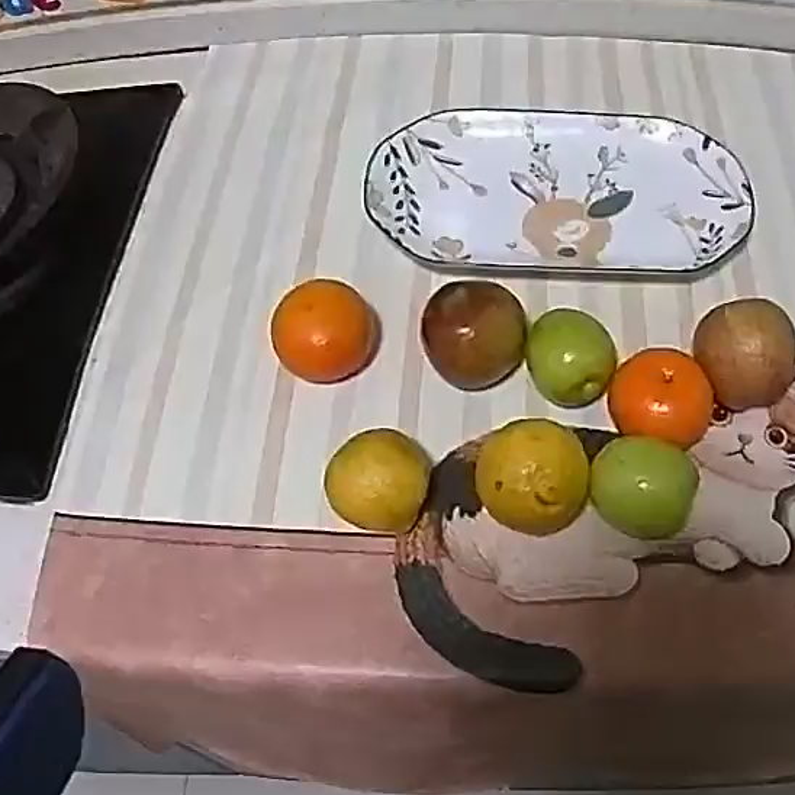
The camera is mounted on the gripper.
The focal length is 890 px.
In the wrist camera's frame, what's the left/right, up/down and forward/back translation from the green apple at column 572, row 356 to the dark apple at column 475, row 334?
5.7 cm to the left, then 1.3 cm up, then 0.2 cm forward.

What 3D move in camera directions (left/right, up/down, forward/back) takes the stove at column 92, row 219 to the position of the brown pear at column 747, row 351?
45.9 cm to the right, then 11.2 cm down, then 13.9 cm back.

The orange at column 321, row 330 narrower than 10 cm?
Yes.

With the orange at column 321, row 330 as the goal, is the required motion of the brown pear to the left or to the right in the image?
Left.

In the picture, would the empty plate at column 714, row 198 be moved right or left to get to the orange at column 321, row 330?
Left.

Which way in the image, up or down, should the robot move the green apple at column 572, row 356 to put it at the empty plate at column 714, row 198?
Up.

